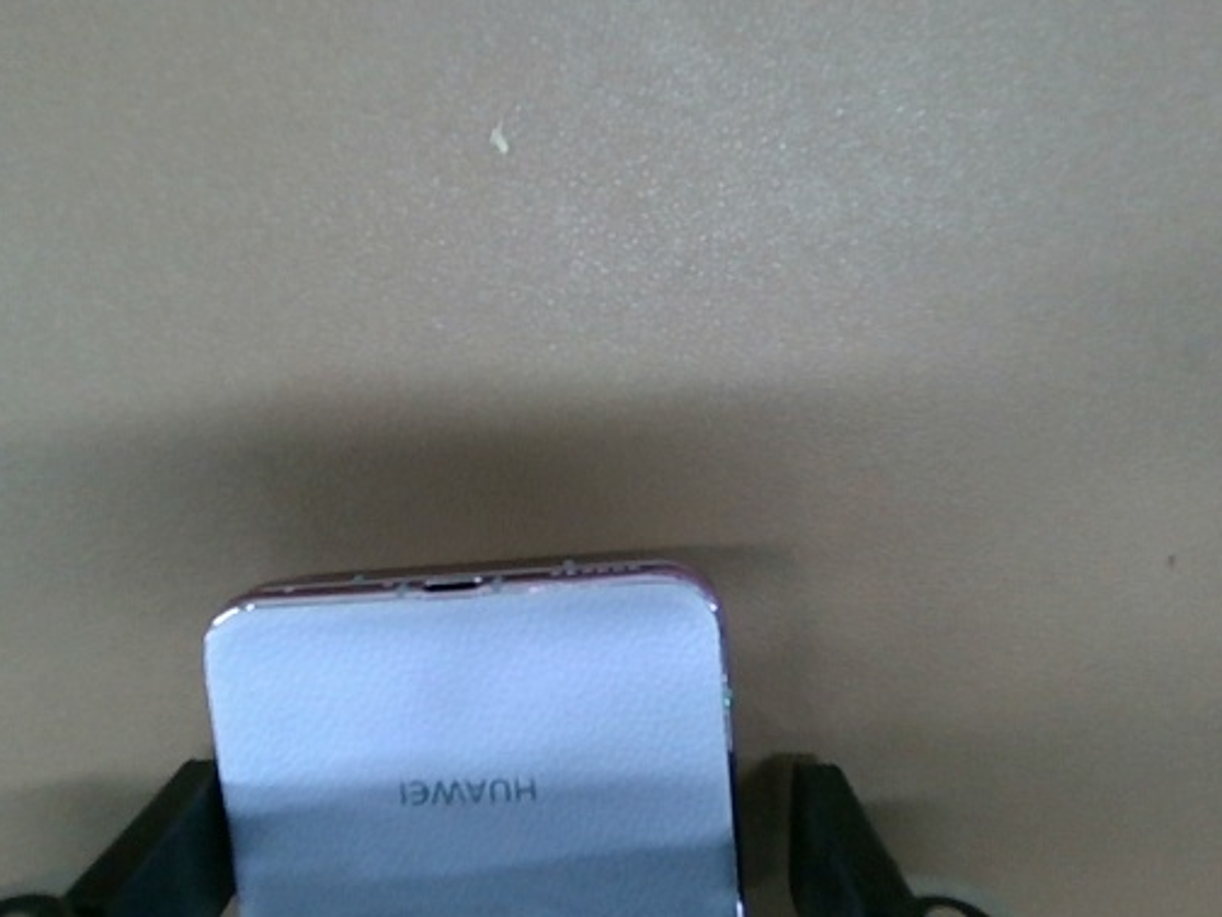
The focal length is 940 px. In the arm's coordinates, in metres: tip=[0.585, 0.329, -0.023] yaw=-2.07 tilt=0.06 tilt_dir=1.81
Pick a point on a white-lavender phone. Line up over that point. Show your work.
White-lavender phone: at (474, 760)
Going straight down, the gripper lands at: (515, 785)
Gap right in the image ≈ -0.001 m
Gap up in the image ≈ 0.022 m
Image right, in the arm's axes = (cos(yaw), sin(yaw)) = (cos(-2.07), sin(-2.07)) = (-0.479, -0.878)
Image up, in the arm's axes = (-sin(yaw), cos(yaw)) = (0.878, -0.479)
Move = gap right * image right + gap up * image up = -0.001 * (-0.479, -0.878) + 0.022 * (0.878, -0.479) = (0.020, -0.010) m
Goal = tip + move = (0.585, 0.329) + (0.020, -0.010) = (0.605, 0.319) m
Distance to move = sqrt(0.020^2 + (-0.010)^2) = 0.022 m
Lined up already (within 0.02 m)? 0.022 >= 0.02, so no
